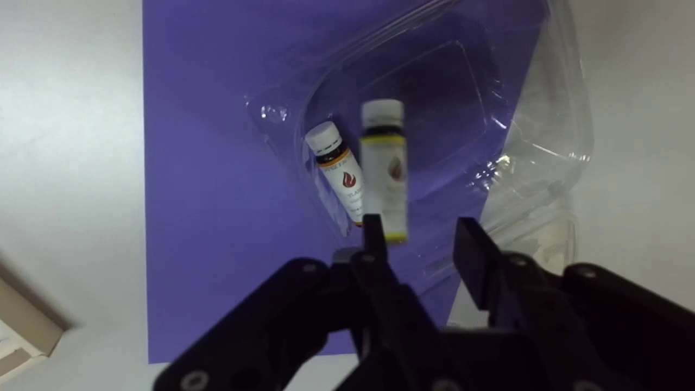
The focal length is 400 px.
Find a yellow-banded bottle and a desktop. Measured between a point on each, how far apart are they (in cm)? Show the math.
Yellow-banded bottle: at (383, 179), depth ≈ 23.5 cm
Desktop: at (71, 136), depth ≈ 24.4 cm
Gap in the image plane ≈ 19.2 cm
Depth gap = 24.4 - 23.5 = 0.9 cm
Distance = √(gap in the image plane² + depth gap²) = √(19.2² + 0.9²) = 19.2 cm
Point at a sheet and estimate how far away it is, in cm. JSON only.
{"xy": [217, 217], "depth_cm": 28.6}
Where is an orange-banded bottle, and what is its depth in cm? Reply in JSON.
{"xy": [343, 182], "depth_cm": 25.7}
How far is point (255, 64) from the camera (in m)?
0.251
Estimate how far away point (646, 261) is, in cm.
41.9
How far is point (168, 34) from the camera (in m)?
0.233
